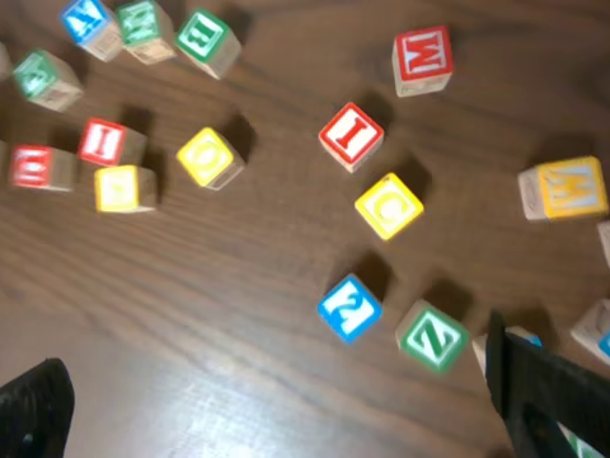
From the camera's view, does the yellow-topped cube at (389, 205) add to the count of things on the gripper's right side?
yes
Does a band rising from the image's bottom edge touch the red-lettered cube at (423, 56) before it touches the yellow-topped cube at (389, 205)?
no
